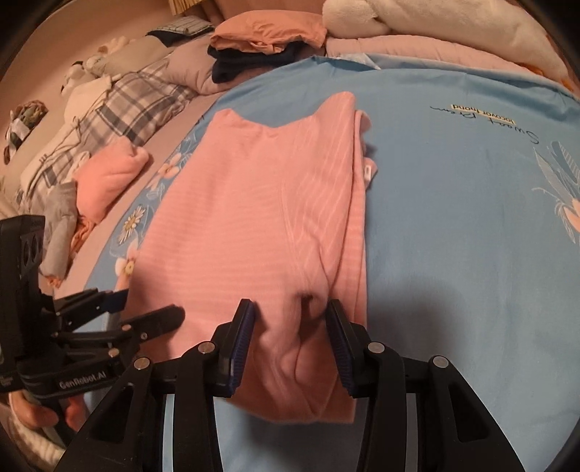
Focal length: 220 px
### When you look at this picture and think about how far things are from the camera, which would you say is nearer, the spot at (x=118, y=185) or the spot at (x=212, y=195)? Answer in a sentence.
Of the spot at (x=212, y=195) and the spot at (x=118, y=185), the one nearer the lens is the spot at (x=212, y=195).

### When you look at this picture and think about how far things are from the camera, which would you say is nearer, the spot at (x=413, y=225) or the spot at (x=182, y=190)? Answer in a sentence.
Of the spot at (x=182, y=190) and the spot at (x=413, y=225), the one nearer the lens is the spot at (x=413, y=225).

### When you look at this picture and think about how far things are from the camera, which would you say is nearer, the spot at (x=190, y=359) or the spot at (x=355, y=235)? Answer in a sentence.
Of the spot at (x=355, y=235) and the spot at (x=190, y=359), the one nearer the lens is the spot at (x=190, y=359).

